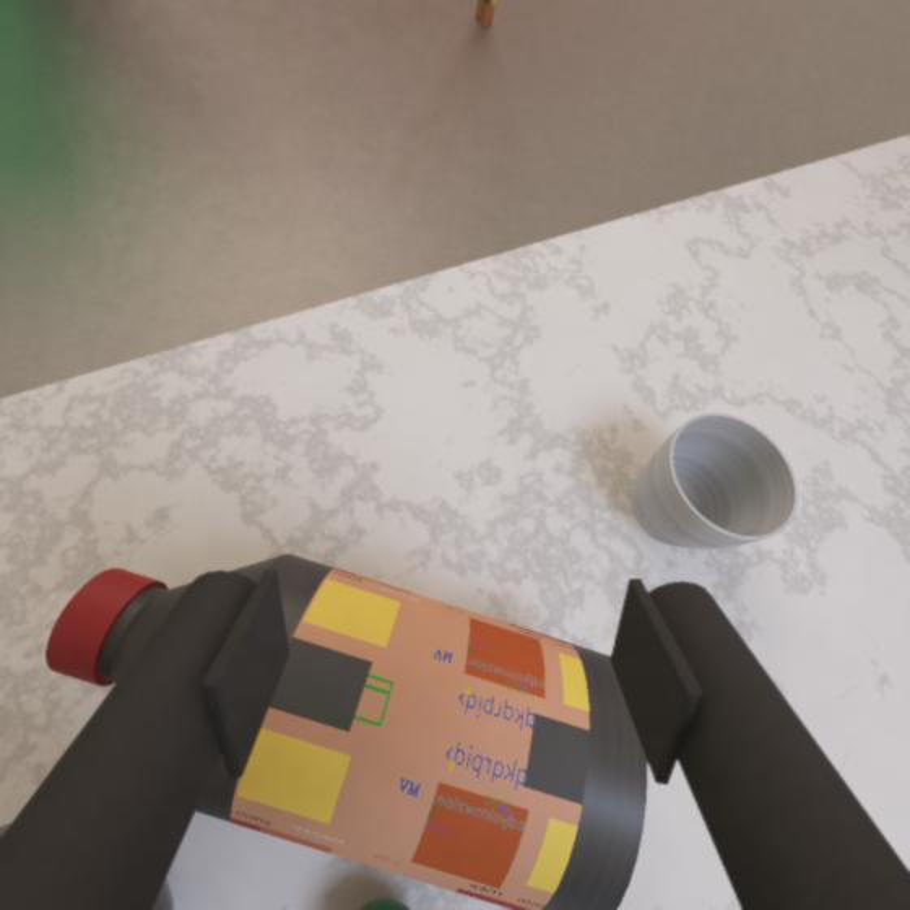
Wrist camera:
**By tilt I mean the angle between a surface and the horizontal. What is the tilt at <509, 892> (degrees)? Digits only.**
52

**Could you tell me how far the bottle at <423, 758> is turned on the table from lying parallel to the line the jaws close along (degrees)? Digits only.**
15

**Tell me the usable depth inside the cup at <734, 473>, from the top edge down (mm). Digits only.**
43

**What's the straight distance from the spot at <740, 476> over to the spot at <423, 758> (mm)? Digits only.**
171

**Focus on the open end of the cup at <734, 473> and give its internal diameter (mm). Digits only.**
48

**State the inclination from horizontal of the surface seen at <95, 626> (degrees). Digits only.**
2

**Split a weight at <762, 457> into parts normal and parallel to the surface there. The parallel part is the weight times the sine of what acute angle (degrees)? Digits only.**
86

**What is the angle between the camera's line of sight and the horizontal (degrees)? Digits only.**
65

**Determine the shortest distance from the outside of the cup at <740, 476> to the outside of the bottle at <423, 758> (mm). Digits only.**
58

